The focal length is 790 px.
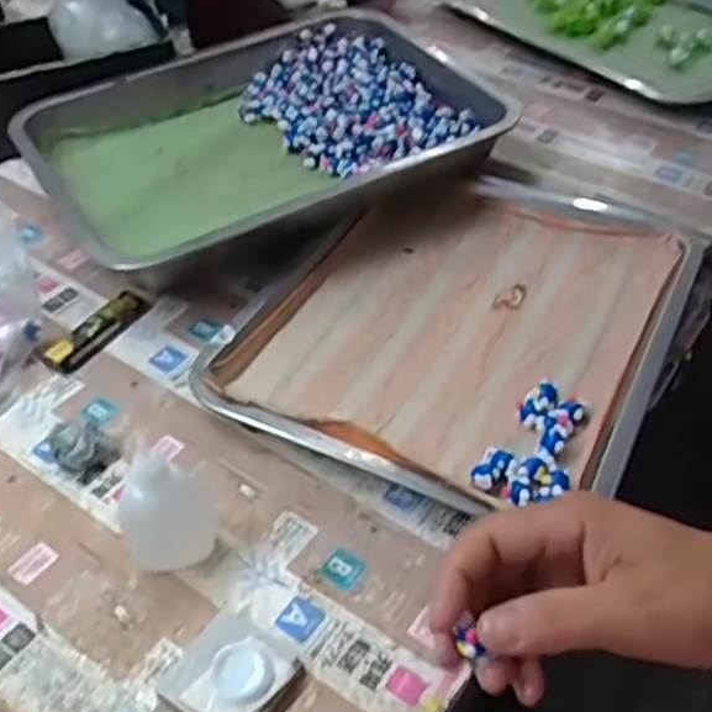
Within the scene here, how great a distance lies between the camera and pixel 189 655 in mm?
369

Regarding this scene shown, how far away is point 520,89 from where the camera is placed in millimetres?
707

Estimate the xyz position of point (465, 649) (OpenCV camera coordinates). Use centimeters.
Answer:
(4.2, 11.2, 29.5)

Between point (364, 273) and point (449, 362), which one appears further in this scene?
point (364, 273)

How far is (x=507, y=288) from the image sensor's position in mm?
567

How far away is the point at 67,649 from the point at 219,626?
2.93 inches

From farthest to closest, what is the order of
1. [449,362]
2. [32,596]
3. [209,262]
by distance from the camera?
[209,262], [449,362], [32,596]

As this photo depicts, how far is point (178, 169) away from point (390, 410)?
0.985 ft

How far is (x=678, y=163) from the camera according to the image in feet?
2.043

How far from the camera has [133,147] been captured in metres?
0.668

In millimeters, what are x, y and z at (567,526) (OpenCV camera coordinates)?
(83, 67, 305)

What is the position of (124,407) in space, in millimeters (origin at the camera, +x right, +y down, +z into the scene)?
(-144, 33, 490)

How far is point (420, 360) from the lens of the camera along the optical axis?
1.702 ft

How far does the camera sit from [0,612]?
391 mm

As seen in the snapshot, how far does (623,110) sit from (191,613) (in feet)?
1.742

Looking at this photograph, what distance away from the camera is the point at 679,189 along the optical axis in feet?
1.973

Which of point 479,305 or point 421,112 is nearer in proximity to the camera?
point 479,305

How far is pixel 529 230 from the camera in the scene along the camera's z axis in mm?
601

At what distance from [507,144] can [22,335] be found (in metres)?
0.390

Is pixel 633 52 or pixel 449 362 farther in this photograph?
pixel 633 52

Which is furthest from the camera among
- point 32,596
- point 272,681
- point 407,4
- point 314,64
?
point 407,4

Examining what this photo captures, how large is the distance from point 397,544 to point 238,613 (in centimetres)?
9.2

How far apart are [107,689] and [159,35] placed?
532 mm
